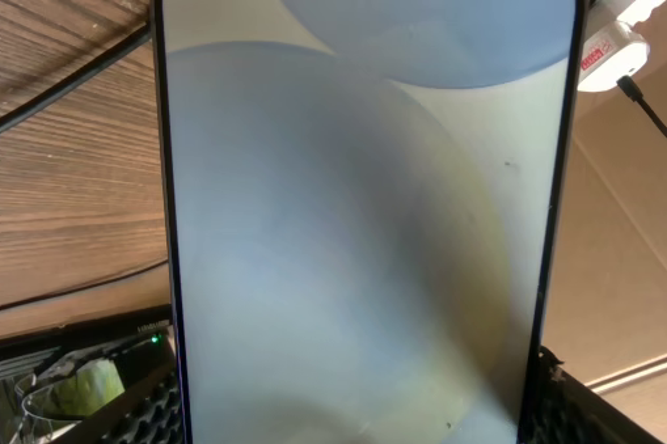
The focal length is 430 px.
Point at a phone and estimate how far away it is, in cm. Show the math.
Location: (364, 115)
Opposite edges: (169, 235), (552, 235)
Apparent size = 552 - 169 = 383 px
Physical size ≈ 7.2 cm
Depth = focal length · physical size / apparent size = 430 · 7.2 / 383 = 8.1 cm
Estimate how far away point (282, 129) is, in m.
0.076
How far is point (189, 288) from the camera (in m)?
0.083
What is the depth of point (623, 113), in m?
0.738
